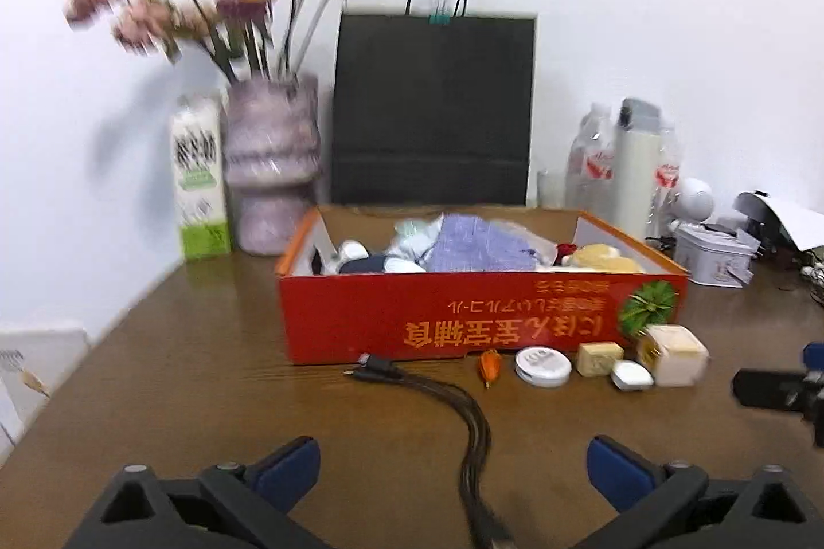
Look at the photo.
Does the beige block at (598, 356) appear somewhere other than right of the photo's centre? No.
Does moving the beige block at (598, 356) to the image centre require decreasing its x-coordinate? Yes.
